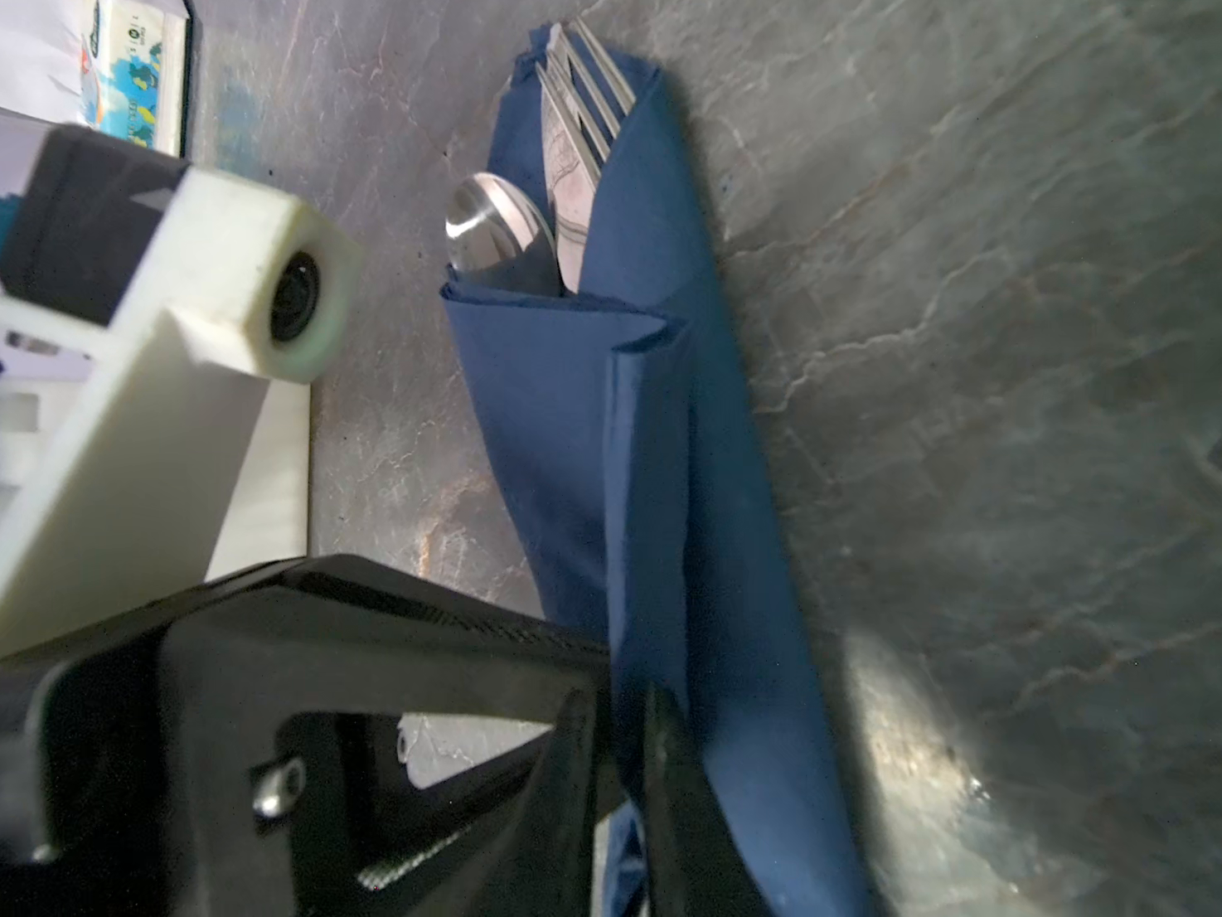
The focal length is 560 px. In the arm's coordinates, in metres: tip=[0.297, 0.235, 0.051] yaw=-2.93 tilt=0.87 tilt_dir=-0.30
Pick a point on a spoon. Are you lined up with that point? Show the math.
Spoon: at (502, 245)
Going straight down, the gripper lands at: (688, 670)
Gap right in the image ≈ -0.061 m
Gap up in the image ≈ 0.084 m
Image right, in the arm's axes = (cos(yaw), sin(yaw)) = (cos(-2.93), sin(-2.93)) = (-0.978, -0.210)
Image up, in the arm's axes = (-sin(yaw), cos(yaw)) = (0.210, -0.978)
Move = gap right × image right + gap up × image up = -0.061 × (-0.978, -0.210) + 0.084 × (0.210, -0.978) = (0.077, -0.069) m
Target = tip + move = (0.297, 0.235) + (0.077, -0.069) = (0.374, 0.166) m
Distance to move = √(0.077² + (-0.069)²) = 0.103 m
Lined up (within 0.02 m)? 0.103 ≥ 0.02, so no
